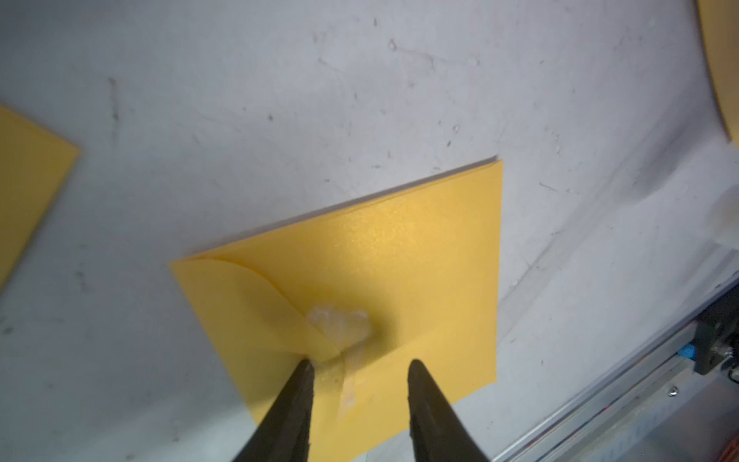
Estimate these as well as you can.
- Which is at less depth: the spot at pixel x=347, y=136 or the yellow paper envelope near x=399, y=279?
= spot at pixel x=347, y=136
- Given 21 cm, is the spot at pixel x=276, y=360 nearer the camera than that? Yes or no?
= yes
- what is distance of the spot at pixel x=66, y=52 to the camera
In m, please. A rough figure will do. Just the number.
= 0.05
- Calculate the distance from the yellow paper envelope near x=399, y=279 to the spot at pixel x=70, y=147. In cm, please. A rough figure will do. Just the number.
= 9
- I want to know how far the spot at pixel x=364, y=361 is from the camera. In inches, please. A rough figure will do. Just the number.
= 4
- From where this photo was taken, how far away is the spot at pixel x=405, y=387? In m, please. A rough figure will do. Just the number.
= 0.12
